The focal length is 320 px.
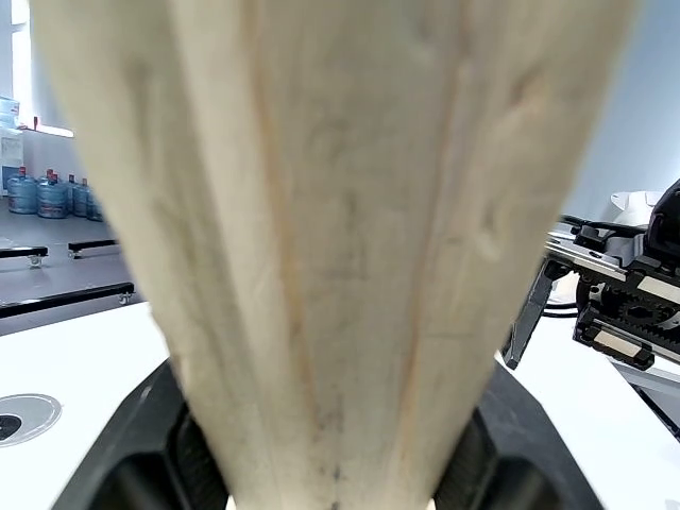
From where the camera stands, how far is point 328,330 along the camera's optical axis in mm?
60

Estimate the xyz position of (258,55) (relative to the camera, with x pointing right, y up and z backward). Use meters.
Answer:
(-0.018, 0.049, -0.071)

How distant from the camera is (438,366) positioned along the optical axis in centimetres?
6.3

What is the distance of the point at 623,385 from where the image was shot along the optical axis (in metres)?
0.524

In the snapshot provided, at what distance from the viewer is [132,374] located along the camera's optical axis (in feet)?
1.019

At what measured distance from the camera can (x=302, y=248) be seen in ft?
0.212

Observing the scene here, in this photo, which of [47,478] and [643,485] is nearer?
[47,478]

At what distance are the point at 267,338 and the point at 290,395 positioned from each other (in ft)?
0.041

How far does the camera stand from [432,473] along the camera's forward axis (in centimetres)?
6.8

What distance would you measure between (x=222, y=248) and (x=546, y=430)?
2.89 inches

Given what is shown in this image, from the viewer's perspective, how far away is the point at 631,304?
0.507ft

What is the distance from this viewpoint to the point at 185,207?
7.8 cm

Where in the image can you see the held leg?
(320, 243)

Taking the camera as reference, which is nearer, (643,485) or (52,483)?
(52,483)

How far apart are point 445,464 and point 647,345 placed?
0.485 feet

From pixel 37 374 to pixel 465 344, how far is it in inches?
14.66

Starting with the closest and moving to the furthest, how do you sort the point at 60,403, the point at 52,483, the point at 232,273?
1. the point at 232,273
2. the point at 52,483
3. the point at 60,403

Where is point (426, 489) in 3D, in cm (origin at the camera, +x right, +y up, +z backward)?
(1.9, -4.5, -6.9)
